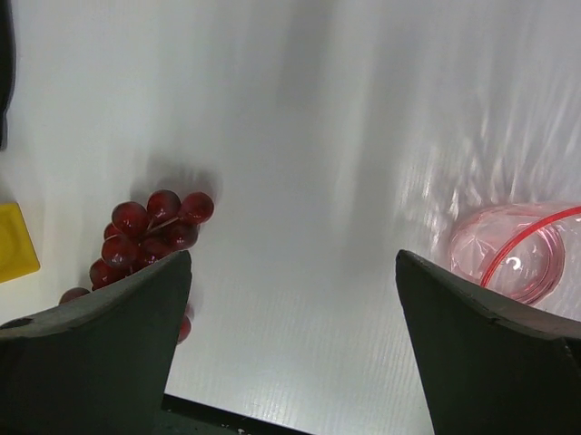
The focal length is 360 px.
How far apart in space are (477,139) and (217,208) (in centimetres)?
16.7

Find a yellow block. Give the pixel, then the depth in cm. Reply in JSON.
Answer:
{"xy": [14, 239], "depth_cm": 25.6}

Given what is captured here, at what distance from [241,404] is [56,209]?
0.651ft

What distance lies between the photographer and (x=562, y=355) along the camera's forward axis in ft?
0.187

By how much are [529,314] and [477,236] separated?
0.137m

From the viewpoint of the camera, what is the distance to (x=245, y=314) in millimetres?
246

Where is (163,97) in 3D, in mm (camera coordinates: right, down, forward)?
(-87, -81, 234)

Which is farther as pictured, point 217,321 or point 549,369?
point 217,321

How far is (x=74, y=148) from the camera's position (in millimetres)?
251

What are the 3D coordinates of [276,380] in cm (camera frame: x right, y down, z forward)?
(-1.3, 11.3, 24.9)

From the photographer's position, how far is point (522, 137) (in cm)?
20.0

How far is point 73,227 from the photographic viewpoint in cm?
26.1

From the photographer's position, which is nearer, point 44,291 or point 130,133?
point 130,133

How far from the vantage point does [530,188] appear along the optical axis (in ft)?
0.666

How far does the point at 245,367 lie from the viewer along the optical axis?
0.252 m

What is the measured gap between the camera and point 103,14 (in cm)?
23.3

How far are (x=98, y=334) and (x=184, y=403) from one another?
0.219 meters

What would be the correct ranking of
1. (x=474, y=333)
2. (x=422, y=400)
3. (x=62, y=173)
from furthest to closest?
(x=62, y=173)
(x=422, y=400)
(x=474, y=333)
